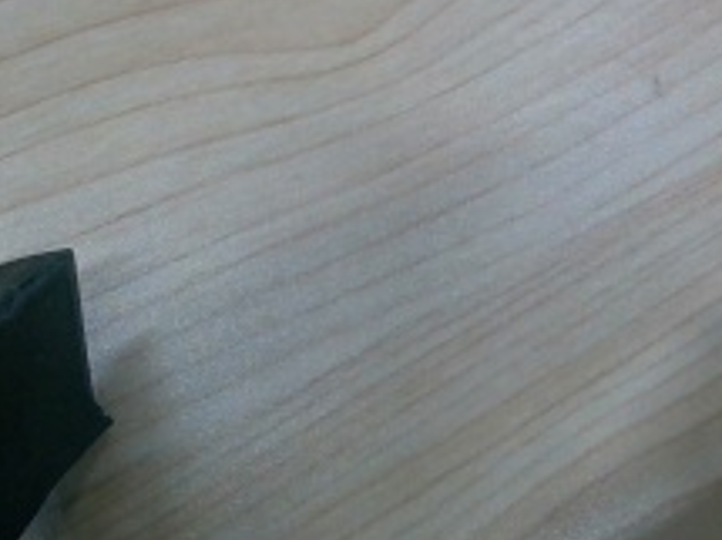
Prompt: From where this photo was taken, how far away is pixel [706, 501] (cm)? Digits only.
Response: 9.1

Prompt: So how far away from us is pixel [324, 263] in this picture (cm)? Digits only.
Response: 10.5

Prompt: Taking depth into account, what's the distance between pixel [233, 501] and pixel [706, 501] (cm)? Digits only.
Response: 6.0

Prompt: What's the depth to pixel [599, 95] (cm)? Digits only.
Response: 11.6

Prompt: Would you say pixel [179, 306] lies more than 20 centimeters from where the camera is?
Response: No.

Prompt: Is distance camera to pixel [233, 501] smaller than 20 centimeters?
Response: Yes.

